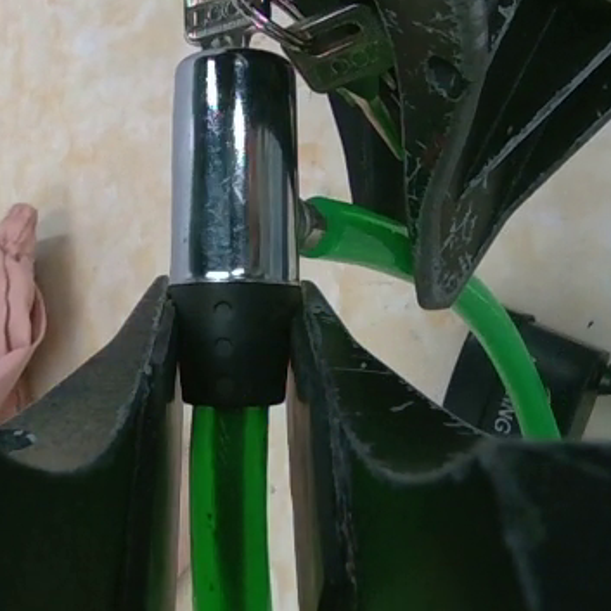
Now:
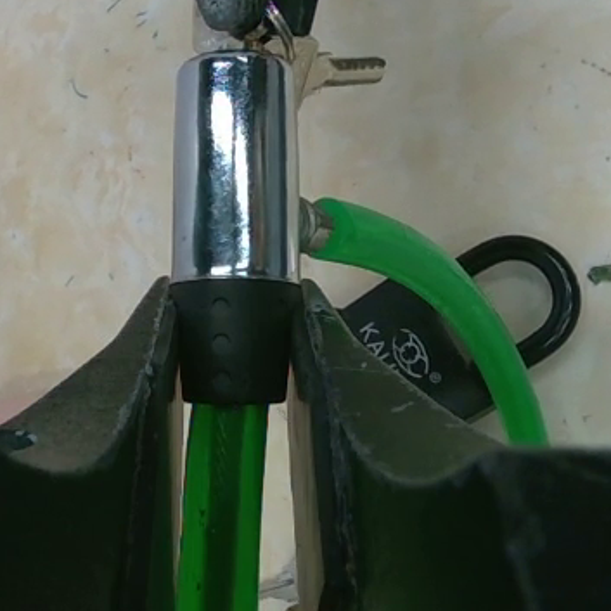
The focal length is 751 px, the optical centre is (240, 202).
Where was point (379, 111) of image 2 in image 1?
hidden
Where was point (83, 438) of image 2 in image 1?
on the gripper
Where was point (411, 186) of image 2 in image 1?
[510, 271]
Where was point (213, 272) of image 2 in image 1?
moved
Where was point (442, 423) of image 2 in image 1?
on the gripper
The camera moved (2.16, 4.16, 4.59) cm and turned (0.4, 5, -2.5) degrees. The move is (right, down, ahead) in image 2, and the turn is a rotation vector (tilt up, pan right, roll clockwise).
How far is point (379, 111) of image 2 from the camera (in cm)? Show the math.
Same point in image 1: hidden, so can't triangulate
Depth by eye ≈ 29.2 cm
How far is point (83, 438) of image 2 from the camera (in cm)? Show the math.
Same point in image 1: it moves with the camera, so can't triangulate
Depth by eye ≈ 7.4 cm
